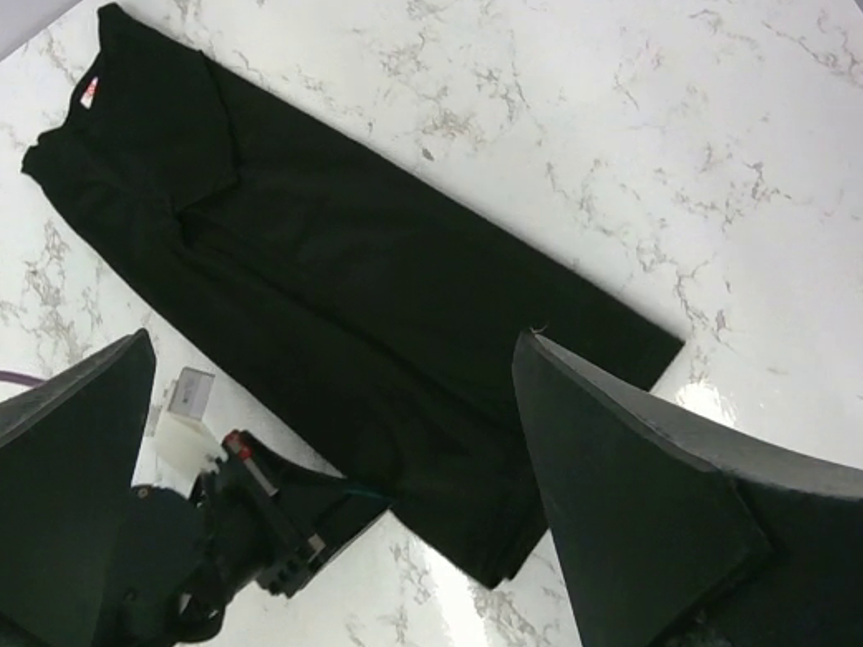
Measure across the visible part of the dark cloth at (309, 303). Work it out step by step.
True size ≈ 21.4 cm
Opposite edges: (252, 393), (397, 168)
Apparent size = √((397 - 252)² + (393 - 168)²) = 268 px
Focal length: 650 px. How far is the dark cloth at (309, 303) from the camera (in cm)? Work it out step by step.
Depth = focal length × true size / apparent size = 650 × 21.4 / 268 = 51.9 cm
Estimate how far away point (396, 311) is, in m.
0.480
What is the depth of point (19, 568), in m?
0.088
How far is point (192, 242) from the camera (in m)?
0.574
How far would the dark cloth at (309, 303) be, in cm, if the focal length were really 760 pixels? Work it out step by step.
Depth = focal length × true size / apparent size = 760 × 21.4 / 268 = 60.7 cm
